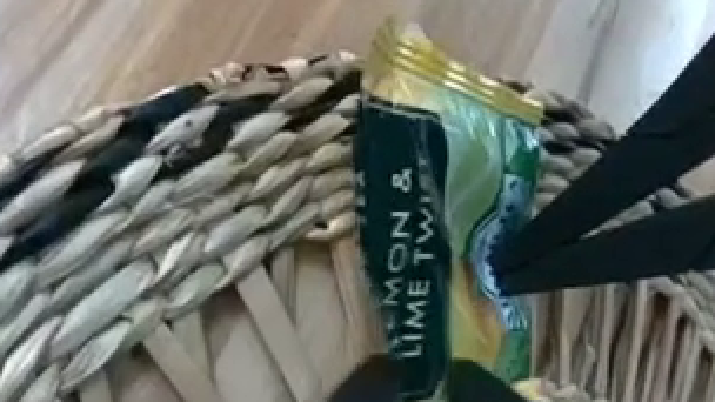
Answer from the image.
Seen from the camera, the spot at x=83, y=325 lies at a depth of 3.8 inches.
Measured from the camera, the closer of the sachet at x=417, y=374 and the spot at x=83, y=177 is the spot at x=83, y=177.
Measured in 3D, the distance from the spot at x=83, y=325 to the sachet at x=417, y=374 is 2.0 inches.
